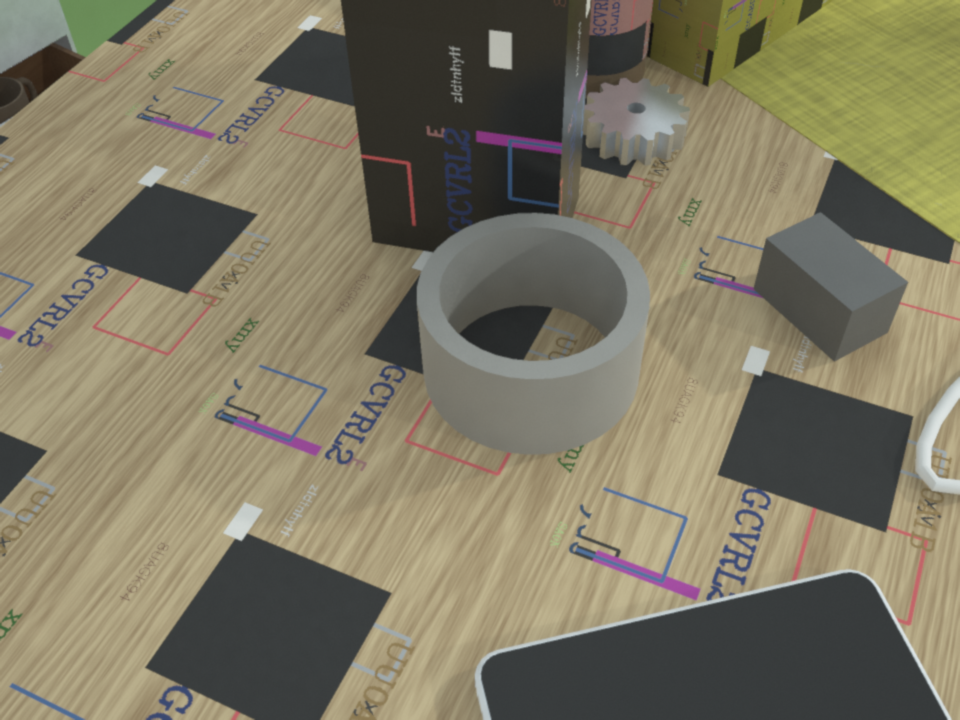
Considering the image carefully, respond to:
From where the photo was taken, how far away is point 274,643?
37.5cm

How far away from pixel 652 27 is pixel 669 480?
300mm

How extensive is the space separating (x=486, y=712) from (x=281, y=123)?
1.171 feet

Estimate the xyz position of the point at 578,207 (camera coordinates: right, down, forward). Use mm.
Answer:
(50, -77, 527)

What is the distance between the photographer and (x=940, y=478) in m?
0.41

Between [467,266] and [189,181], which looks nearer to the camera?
[467,266]

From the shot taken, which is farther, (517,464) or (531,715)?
(517,464)

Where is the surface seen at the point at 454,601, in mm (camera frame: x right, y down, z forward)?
(-9, 89, 384)

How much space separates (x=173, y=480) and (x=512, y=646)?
15.6cm

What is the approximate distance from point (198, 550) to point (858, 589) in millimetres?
245

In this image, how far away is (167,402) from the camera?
1.474 feet

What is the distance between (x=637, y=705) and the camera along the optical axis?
1.144ft

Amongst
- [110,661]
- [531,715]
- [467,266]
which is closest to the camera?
[531,715]

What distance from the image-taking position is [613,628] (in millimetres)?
367

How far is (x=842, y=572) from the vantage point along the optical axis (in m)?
0.38

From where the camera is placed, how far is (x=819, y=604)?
37.2 centimetres

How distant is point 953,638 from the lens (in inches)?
14.60

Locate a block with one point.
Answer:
(829, 285)

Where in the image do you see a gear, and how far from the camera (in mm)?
[635, 121], 547 mm
